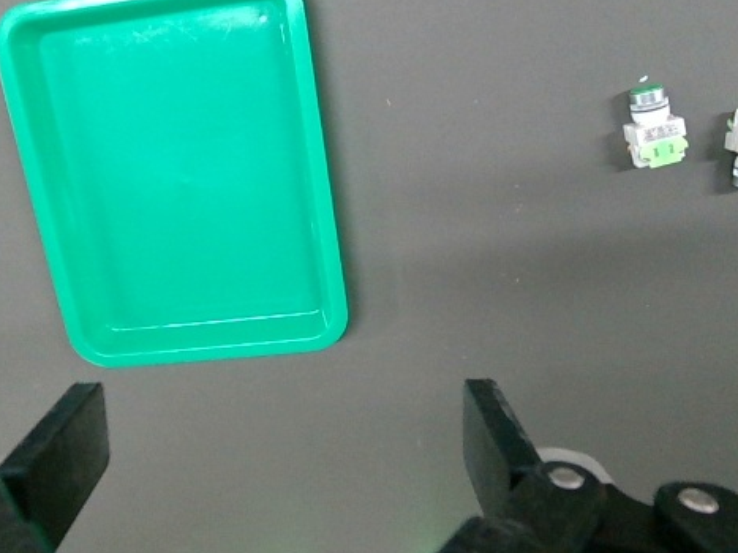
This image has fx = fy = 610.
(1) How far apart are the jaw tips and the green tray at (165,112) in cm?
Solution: 41.6
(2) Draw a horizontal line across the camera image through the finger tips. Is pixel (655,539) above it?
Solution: no
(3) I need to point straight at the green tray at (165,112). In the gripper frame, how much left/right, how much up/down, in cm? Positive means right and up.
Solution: [-13.1, 9.7]
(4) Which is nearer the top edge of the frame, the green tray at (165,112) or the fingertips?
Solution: the green tray at (165,112)
